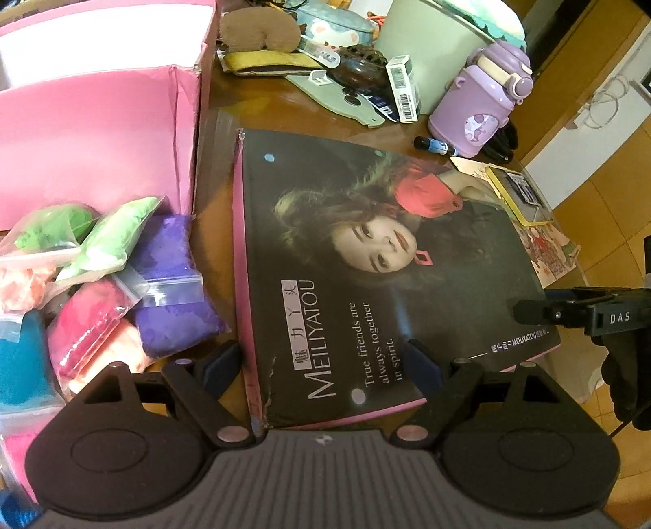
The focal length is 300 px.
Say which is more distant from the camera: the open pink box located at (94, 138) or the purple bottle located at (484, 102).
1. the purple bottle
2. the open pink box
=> 1. the purple bottle
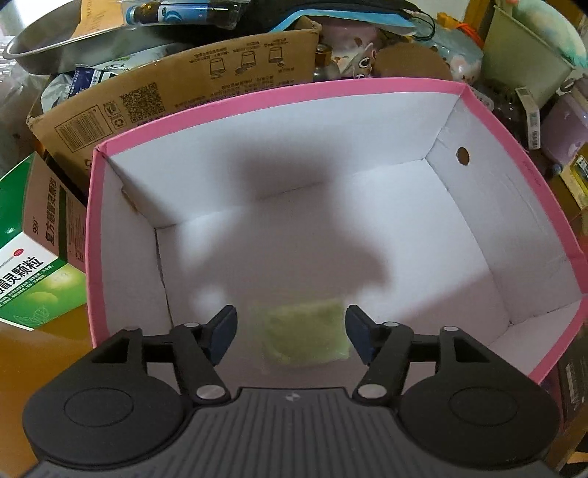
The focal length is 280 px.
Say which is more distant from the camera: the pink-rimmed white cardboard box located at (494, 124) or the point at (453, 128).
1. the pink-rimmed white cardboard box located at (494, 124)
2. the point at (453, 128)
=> 2. the point at (453, 128)
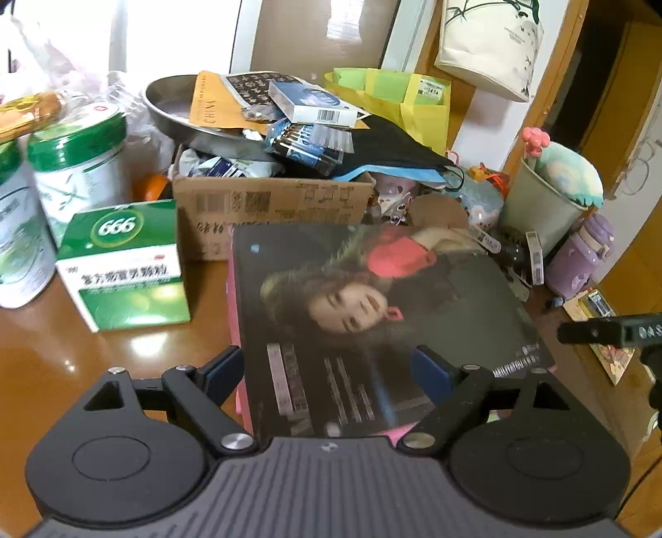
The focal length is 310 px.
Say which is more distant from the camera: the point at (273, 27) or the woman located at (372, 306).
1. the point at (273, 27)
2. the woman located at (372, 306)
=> 1. the point at (273, 27)
